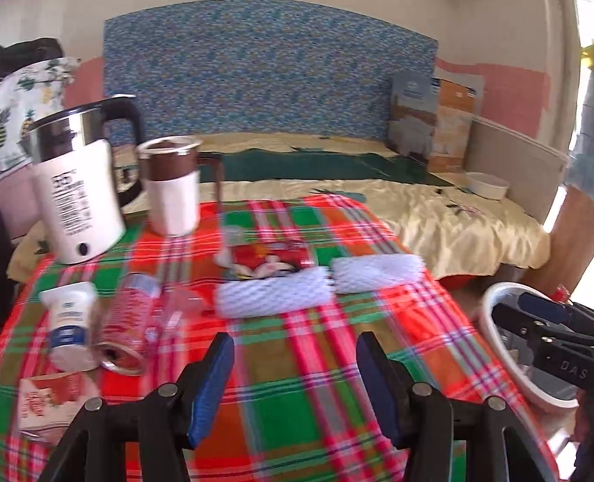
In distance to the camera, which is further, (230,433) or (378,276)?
(378,276)

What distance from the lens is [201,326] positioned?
236 millimetres

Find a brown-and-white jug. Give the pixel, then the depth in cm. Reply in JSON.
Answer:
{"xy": [174, 185], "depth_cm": 32.6}

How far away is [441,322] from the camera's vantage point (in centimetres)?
26.2

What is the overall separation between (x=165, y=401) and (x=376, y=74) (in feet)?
5.606

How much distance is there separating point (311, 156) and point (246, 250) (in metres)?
0.976

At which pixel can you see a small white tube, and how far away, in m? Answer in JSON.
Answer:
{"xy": [69, 325], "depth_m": 0.156}

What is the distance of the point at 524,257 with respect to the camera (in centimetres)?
76.0

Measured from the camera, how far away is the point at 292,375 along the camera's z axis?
0.202 meters

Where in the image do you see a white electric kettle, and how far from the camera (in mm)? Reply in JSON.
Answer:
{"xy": [78, 194], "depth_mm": 266}

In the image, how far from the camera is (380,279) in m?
0.287

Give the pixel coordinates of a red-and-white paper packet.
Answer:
[47, 403]

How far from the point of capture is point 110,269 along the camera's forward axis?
29.1cm

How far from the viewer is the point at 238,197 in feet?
2.265

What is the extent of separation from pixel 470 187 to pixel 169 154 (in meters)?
1.282

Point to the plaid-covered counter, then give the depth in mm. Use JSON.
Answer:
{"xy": [300, 399], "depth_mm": 184}

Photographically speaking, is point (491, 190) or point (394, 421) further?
point (491, 190)

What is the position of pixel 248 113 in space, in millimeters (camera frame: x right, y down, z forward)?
(-259, -701, 1331)

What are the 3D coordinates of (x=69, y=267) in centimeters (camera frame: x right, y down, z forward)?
(-32.7, 2.8, 28.0)

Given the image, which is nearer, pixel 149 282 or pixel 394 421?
pixel 394 421

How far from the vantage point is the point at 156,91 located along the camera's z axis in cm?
113.7

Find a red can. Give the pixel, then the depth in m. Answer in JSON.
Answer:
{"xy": [128, 325], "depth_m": 0.173}

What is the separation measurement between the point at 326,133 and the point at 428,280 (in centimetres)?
133.4
